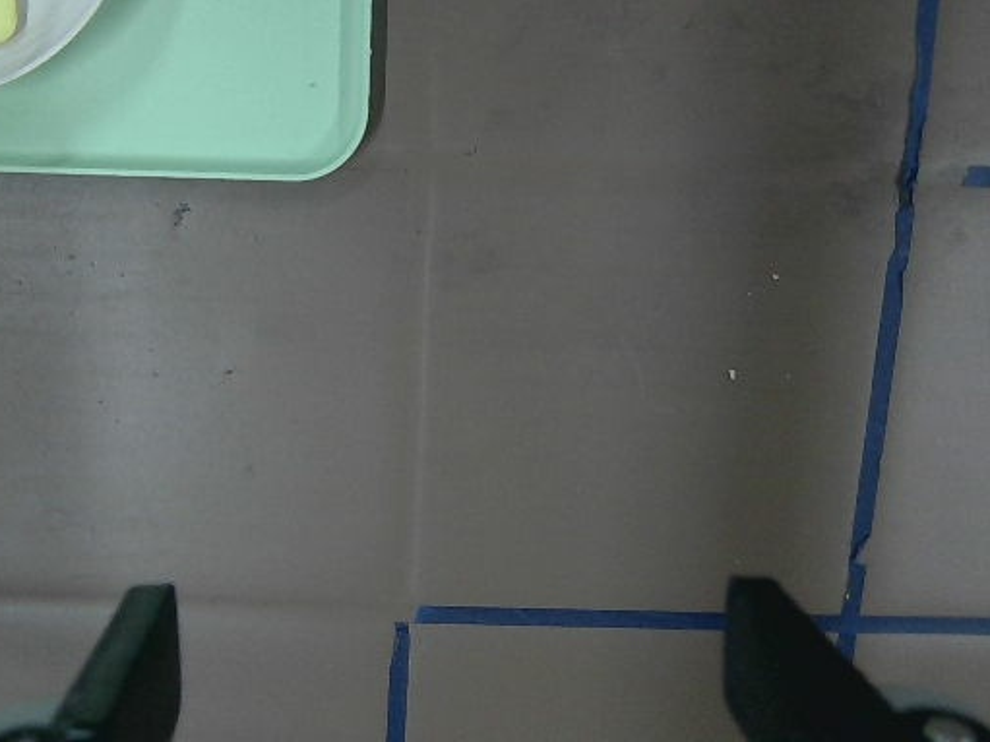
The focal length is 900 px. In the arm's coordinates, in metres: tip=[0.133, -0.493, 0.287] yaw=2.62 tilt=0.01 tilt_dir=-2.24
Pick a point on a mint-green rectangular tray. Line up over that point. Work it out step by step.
Mint-green rectangular tray: pixel (223, 62)
Going straight down, the gripper lands at: (405, 332)
Gap right in the image ≈ -0.083 m
Gap up in the image ≈ 0.132 m
Image right, in the arm's axes = (cos(yaw), sin(yaw)) = (cos(2.62), sin(2.62)) = (-0.867, 0.498)
Image up, in the arm's axes = (-sin(yaw), cos(yaw)) = (-0.498, -0.867)
Move = gap right * image right + gap up * image up = -0.083 * (-0.867, 0.498) + 0.132 * (-0.498, -0.867) = (0.006, -0.156) m
Goal = tip + move = (0.133, -0.493) + (0.006, -0.156) = (0.139, -0.649) m
Distance to move = sqrt(0.006^2 + (-0.156)^2) = 0.156 m
Lined up already (within 0.02 m)? 0.156 >= 0.02, so no
